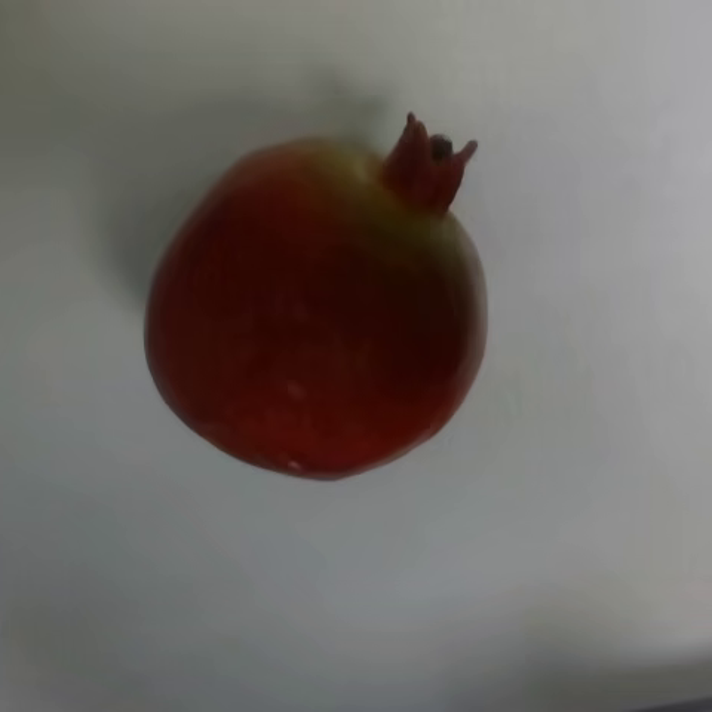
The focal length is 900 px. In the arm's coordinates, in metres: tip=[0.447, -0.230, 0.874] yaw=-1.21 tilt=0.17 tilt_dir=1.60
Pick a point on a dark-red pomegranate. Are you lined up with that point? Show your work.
Dark-red pomegranate: pixel (316, 333)
Where the gripper would land: (411, 306)
Error right in the picture: about -0.015 m
Error up in the picture: about 0.015 m (measured in the arm's xy plane; from this camera angle, the point appears below the landing spot)
Picture right, in the arm's axes = (cos(yaw), sin(yaw)) = (cos(-1.21), sin(-1.21)) = (0.353, -0.936)
Picture up, in the arm's axes = (-sin(yaw), cos(yaw)) = (0.936, 0.353)
Move = error right * picture right + error up * picture up = -0.015 * (0.353, -0.936) + 0.015 * (0.936, 0.353) = (0.009, 0.019) m
Target = tip + move = (0.447, -0.230) + (0.009, 0.019) = (0.456, -0.211) m
Distance to move = sqrt(0.009^2 + 0.019^2) = 0.021 m
Lined up (within 0.02 m)? 0.021 >= 0.02, so no
